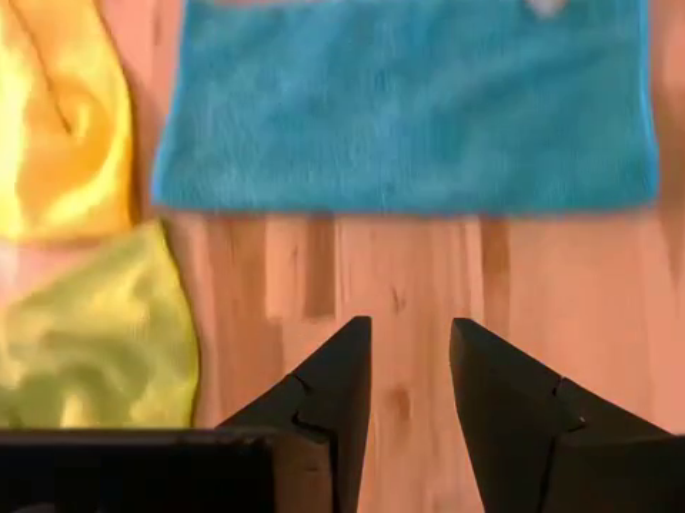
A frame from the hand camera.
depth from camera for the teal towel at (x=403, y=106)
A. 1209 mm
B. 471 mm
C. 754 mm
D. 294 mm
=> D
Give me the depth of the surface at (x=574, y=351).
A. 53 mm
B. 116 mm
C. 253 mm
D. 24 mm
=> C
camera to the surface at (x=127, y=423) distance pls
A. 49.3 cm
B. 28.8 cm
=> B
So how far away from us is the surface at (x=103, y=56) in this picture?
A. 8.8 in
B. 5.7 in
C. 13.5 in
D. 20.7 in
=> C
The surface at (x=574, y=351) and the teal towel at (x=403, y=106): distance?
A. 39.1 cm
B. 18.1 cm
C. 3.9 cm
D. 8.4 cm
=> B
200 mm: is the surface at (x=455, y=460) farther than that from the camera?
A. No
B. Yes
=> B
